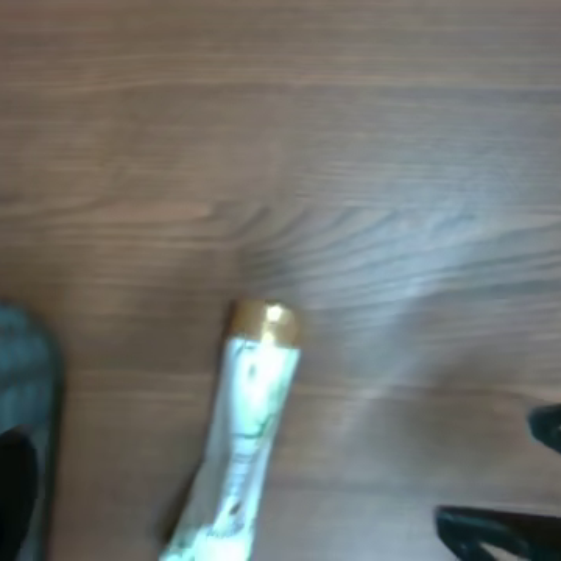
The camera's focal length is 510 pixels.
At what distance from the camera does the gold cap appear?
311 mm
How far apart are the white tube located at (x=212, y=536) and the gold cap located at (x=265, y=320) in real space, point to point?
136 mm
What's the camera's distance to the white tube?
306 mm
